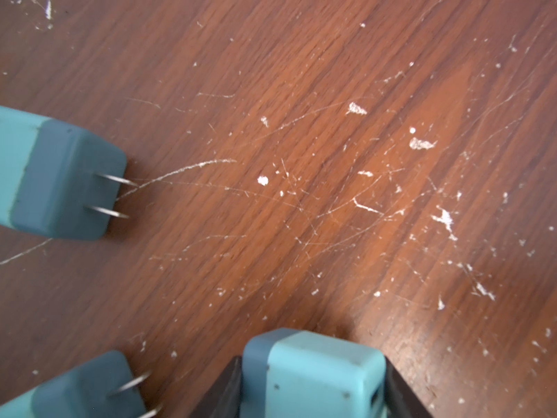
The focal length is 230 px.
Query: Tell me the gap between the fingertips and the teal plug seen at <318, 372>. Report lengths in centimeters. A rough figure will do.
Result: 3
